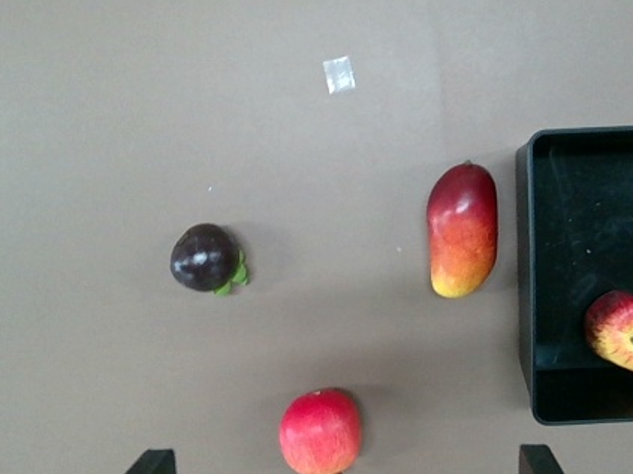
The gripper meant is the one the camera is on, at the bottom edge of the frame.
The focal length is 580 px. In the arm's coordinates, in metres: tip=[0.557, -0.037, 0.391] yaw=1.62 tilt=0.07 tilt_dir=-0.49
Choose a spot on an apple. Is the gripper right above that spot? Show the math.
Apple: at (627, 331)
Where the gripper would land: (392, 244)
Offset right in the picture ≈ 0.208 m
Offset up in the picture ≈ -0.070 m
Picture right, in the arm's axes = (cos(yaw), sin(yaw)) = (cos(1.62), sin(1.62)) = (-0.049, 0.999)
Picture up, in the arm's axes = (-sin(yaw), cos(yaw)) = (-0.999, -0.049)
Move = offset right × picture right + offset up × picture up = 0.208 × (-0.049, 0.999) + (-0.070) × (-0.999, -0.049) = (0.060, 0.211) m
New position = tip + move = (0.557, -0.037) + (0.060, 0.211) = (0.617, 0.174) m
Distance to move = √(0.060² + 0.211²) = 0.219 m
Lined up (within 0.02 m)? 0.219 ≥ 0.02, so no
